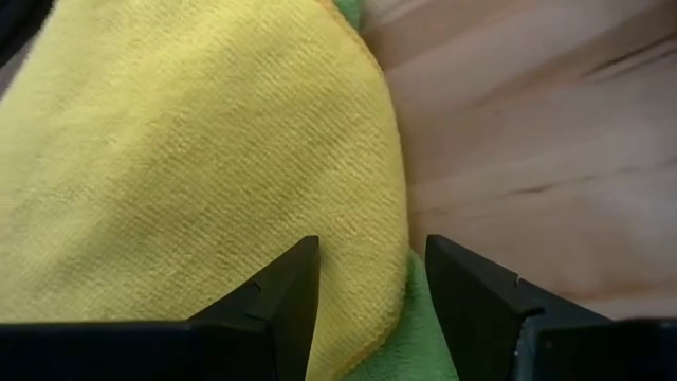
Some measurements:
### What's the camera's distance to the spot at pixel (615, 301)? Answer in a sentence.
The depth at the spot at pixel (615, 301) is 9.9 centimetres.

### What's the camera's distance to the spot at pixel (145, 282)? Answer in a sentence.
The depth at the spot at pixel (145, 282) is 11.5 centimetres.

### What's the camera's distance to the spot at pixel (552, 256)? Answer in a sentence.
The depth at the spot at pixel (552, 256) is 10.6 centimetres.

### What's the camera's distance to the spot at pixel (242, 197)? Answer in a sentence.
The depth at the spot at pixel (242, 197) is 11.4 centimetres.

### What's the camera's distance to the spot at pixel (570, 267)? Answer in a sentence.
The depth at the spot at pixel (570, 267) is 10.4 centimetres.

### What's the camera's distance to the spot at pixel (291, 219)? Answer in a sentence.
The depth at the spot at pixel (291, 219) is 11.5 centimetres.

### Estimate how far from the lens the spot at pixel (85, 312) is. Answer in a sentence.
The spot at pixel (85, 312) appears at a camera distance of 11.8 centimetres.

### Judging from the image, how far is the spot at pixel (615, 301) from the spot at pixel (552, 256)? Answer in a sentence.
The segment joining the spot at pixel (615, 301) and the spot at pixel (552, 256) has a length of 2.0 centimetres.

